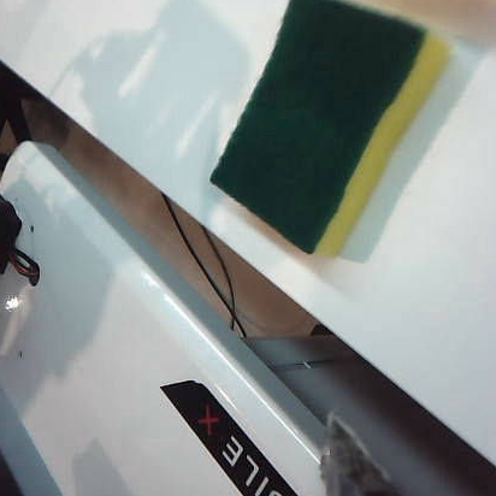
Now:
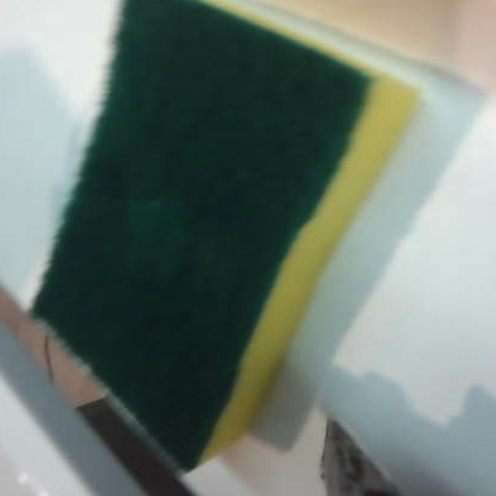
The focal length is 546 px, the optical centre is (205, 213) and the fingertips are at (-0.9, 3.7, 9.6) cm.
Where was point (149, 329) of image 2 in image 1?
[291, 177]
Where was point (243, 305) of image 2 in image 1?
[351, 151]
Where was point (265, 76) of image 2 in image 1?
[370, 33]
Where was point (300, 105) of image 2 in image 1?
[388, 44]
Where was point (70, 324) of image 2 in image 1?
[236, 184]
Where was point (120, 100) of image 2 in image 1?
[283, 52]
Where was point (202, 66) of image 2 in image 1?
[334, 31]
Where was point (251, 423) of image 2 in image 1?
[342, 247]
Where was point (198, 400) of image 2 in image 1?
[319, 208]
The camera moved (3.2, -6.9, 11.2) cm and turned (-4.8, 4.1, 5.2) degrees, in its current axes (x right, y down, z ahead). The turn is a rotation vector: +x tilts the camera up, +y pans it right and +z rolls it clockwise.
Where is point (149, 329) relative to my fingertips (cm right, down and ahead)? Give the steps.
In image 1: (291, 177)
Lens distortion: small
Corrected for the turn = (291, 177) rotated by (4.8, -4.1, -5.2) degrees = (246, 125)
Parallax in y = 125 - 329 = -204 px
Pixels from centre = 125 - 213 = -88 px
Depth = (focal length · move down - pixels from centre · move ahead) / parallax = (546 · (-6.9) - (-88) · 11.2) / (-204) = (-3767.4 - (-985.6)) / (-204) = -2781.8 / (-204) = 13.6 cm
Right of the camera = (x - centre x) · depth / focal length = (149 - 205) · 13.6 / 546 = -1.4 cm
Down from the camera = (y - centre y) · depth / focal length = (329 - 213) · 13.6 / 546 = 2.9 cm
From the fingertips = (right, down, depth) - fingertips = (-1.4, 2.9, 13.6) - (-0.9, 3.7, 9.6) = (-0.5, -0.8, 4.0) cm
Between the fingers? no
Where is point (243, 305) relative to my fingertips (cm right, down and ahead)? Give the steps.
In image 1: (351, 151)
Lens distortion: small
Corrected for the turn = (351, 151) rotated by (4.8, -4.1, -5.2) degrees = (303, 94)
Parallax in y = 94 - 305 = -211 px
Pixels from centre = 94 - 213 = -119 px
Depth = (focal length · move down - pixels from centre · move ahead) / parallax = (546 · (-6.9) - (-119) · 11.2) / (-211) = (-3767.4 - (-1332.8)) / (-211) = -2434.6 / (-211) = 11.5 cm
Right of the camera = (x - centre x) · depth / focal length = (243 - 205) · 11.5 / 546 = 0.8 cm
Down from the camera = (y - centre y) · depth / focal length = (305 - 213) · 11.5 / 546 = 1.9 cm
From the fingertips = (right, down, depth) - fingertips = (0.8, 1.9, 11.5) - (-0.9, 3.7, 9.6) = (1.7, -1.8, 1.9) cm
Between the fingers? no
